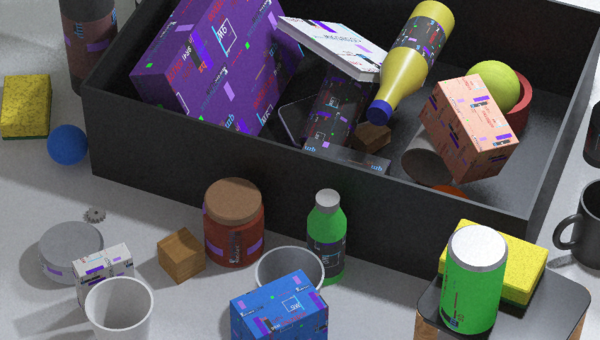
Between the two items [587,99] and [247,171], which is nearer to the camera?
[247,171]

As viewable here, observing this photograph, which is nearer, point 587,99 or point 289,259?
point 289,259

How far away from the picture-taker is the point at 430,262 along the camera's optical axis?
1.845 metres

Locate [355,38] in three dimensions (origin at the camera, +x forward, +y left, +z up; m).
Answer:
(2.057, -0.079, 0.187)

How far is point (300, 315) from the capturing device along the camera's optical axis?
1.640 m

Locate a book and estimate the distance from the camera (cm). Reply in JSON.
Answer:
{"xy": [337, 47], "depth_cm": 197.8}

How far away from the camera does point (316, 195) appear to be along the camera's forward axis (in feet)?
5.839

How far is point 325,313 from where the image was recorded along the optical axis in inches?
65.18

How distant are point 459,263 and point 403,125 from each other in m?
0.531

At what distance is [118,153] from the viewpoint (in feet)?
6.353

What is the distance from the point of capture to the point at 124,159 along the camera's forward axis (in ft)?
6.370

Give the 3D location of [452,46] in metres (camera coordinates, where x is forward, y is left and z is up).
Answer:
(2.116, -0.223, 0.181)

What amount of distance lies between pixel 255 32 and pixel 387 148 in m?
0.246

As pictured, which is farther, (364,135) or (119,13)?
(119,13)

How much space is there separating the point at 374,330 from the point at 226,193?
0.255 meters

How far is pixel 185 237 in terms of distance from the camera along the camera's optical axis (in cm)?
186.2

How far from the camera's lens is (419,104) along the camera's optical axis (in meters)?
2.087

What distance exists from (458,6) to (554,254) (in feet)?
1.290
